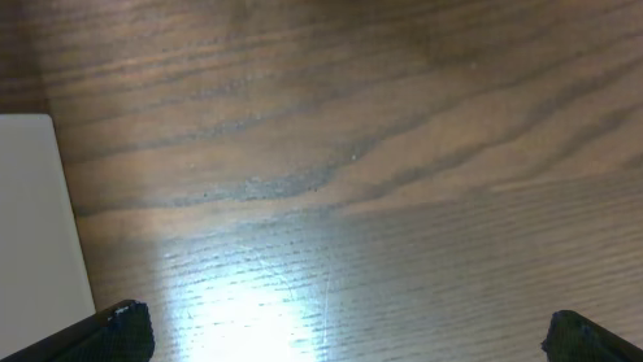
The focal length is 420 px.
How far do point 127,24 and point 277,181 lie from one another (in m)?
0.10

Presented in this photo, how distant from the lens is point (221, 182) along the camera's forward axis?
205 millimetres

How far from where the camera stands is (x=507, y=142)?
0.20 meters

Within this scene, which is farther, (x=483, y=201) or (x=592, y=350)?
(x=483, y=201)

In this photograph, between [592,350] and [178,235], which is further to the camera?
[178,235]

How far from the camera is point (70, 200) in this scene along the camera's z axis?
20.9cm

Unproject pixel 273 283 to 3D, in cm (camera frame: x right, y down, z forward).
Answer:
(-2.4, 5.1, 21.2)

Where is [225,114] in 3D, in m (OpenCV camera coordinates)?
(-0.044, -0.031, 0.200)

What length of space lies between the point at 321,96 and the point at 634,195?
6.38 inches

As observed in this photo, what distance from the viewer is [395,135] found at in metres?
0.20

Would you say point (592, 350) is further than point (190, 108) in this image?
No

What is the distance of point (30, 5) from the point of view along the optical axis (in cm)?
19.5

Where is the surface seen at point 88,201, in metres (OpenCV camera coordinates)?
(-0.112, 0.010, 0.209)

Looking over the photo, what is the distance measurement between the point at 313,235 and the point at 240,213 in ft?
0.12

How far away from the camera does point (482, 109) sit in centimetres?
19.5

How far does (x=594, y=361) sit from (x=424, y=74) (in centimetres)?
14.5

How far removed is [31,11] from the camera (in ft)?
0.64

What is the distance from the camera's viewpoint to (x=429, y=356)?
0.708 ft

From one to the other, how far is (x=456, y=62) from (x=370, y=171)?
6.4cm

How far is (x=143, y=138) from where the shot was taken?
0.665ft

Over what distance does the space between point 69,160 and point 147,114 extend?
0.04m
